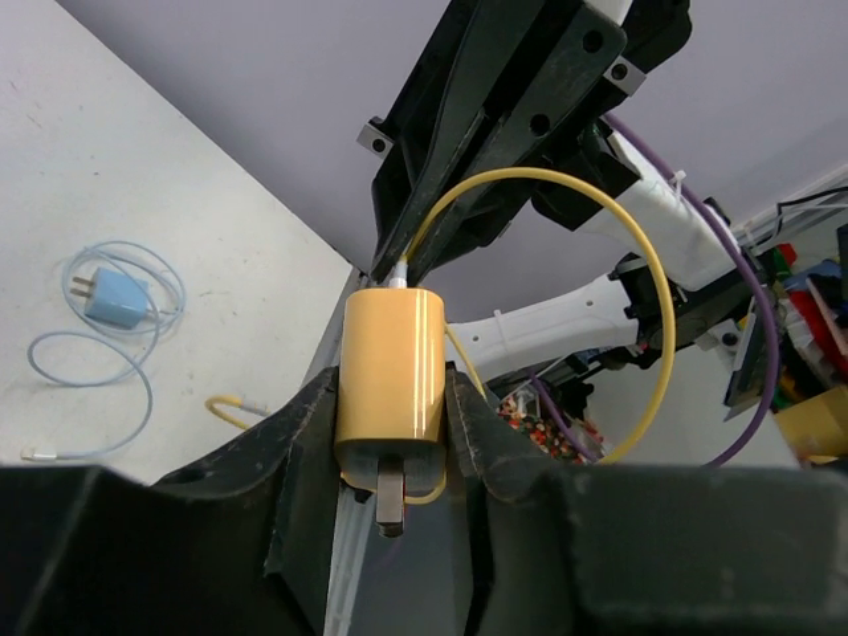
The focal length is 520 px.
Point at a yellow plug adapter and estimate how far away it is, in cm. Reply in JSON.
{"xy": [390, 444], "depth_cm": 12.0}
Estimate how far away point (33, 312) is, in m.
0.417
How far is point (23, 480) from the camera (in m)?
0.037
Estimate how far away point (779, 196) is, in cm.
70.7
